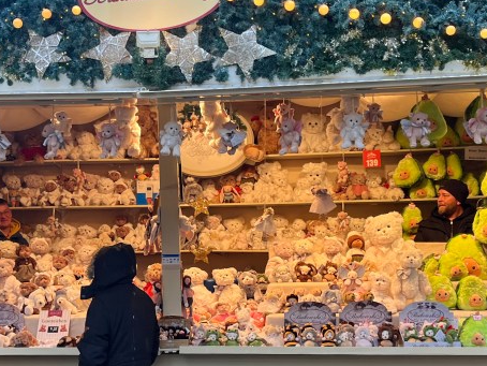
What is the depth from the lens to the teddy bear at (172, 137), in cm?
495.7
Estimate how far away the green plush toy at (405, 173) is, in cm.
682.4
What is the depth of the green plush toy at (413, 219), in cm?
684.8
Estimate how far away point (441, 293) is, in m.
5.965
